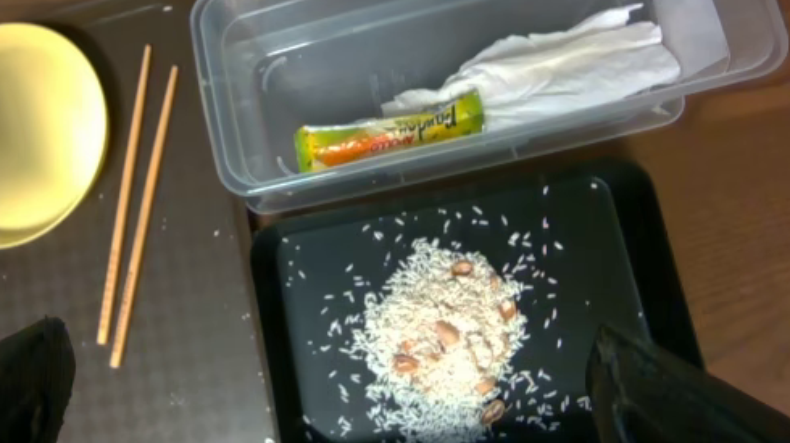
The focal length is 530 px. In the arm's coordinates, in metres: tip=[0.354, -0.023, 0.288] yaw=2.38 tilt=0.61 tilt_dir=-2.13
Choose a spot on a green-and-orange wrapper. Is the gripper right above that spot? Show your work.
Green-and-orange wrapper: pixel (329, 145)
Where the gripper would land: (378, 290)
Gap right in the image ~ -0.032 m
Gap up in the image ~ 0.102 m
Image right, in the arm's axes = (cos(yaw), sin(yaw)) = (cos(2.38), sin(2.38)) = (-0.724, 0.690)
Image up, in the arm's axes = (-sin(yaw), cos(yaw)) = (-0.690, -0.724)
Move = gap right * image right + gap up * image up = -0.032 * (-0.724, 0.690) + 0.102 * (-0.690, -0.724) = (-0.047, -0.096) m
Target = tip + move = (0.354, -0.023) + (-0.047, -0.096) = (0.307, -0.119) m
Distance to move = sqrt((-0.047)**2 + (-0.096)**2) = 0.107 m
Lined up (within 0.02 m)? 0.107 >= 0.02, so no
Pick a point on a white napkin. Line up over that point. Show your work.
White napkin: pixel (544, 74)
Where the gripper would land: (378, 290)
Gap right in the image ~ 0.118 m
Gap up in the image ~ 0.150 m
Image right, in the arm's axes = (cos(yaw), sin(yaw)) = (cos(2.38), sin(2.38)) = (-0.724, 0.690)
Image up, in the arm's axes = (-sin(yaw), cos(yaw)) = (-0.690, -0.724)
Move = gap right * image right + gap up * image up = 0.118 * (-0.724, 0.690) + 0.150 * (-0.690, -0.724) = (-0.189, -0.027) m
Target = tip + move = (0.354, -0.023) + (-0.189, -0.027) = (0.165, -0.050) m
Distance to move = sqrt((-0.189)**2 + (-0.027)**2) = 0.191 m
Lined up to begin with (within 0.02 m)? 0.191 >= 0.02, so no
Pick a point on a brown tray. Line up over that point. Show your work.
Brown tray: pixel (171, 411)
Where the gripper would land: (378, 290)
Gap right in the image ~ -0.154 m
Gap up in the image ~ -0.090 m
Image right, in the arm's axes = (cos(yaw), sin(yaw)) = (cos(2.38), sin(2.38)) = (-0.724, 0.690)
Image up, in the arm's axes = (-sin(yaw), cos(yaw)) = (-0.690, -0.724)
Move = gap right * image right + gap up * image up = -0.154 * (-0.724, 0.690) + (-0.090) * (-0.690, -0.724) = (0.174, -0.041) m
Target = tip + move = (0.354, -0.023) + (0.174, -0.041) = (0.528, -0.064) m
Distance to move = sqrt(0.174**2 + (-0.041)**2) = 0.179 m
Lined up to begin with (within 0.02 m)? 0.179 >= 0.02, so no
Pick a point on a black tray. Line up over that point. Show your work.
Black tray: pixel (611, 268)
Where the gripper would land: (378, 290)
Gap right in the image ~ 0.162 m
Gap up in the image ~ 0.017 m
Image right, in the arm's axes = (cos(yaw), sin(yaw)) = (cos(2.38), sin(2.38)) = (-0.724, 0.690)
Image up, in the arm's axes = (-sin(yaw), cos(yaw)) = (-0.690, -0.724)
Move = gap right * image right + gap up * image up = 0.162 * (-0.724, 0.690) + 0.017 * (-0.690, -0.724) = (-0.129, 0.099) m
Target = tip + move = (0.354, -0.023) + (-0.129, 0.099) = (0.225, 0.076) m
Distance to move = sqrt((-0.129)**2 + 0.099**2) = 0.163 m
Lined up to begin with (within 0.02 m)? 0.163 >= 0.02, so no
